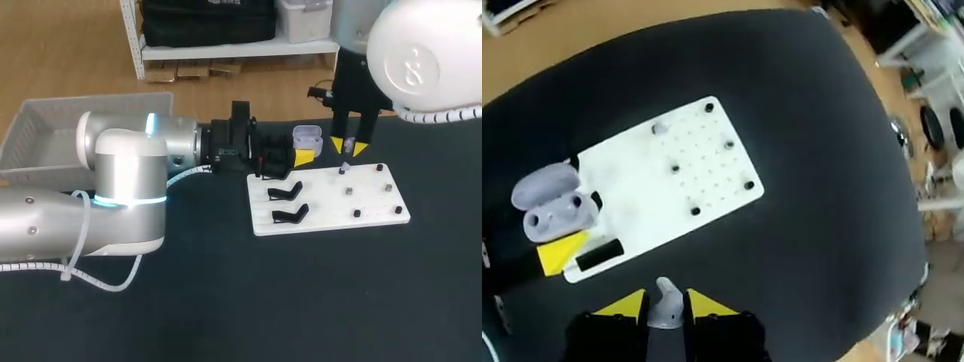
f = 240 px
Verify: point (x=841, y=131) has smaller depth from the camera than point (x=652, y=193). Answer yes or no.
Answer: No.
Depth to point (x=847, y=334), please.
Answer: Depth: 33.7 centimeters.
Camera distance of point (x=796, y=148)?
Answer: Somewhere near 36.2 centimeters.
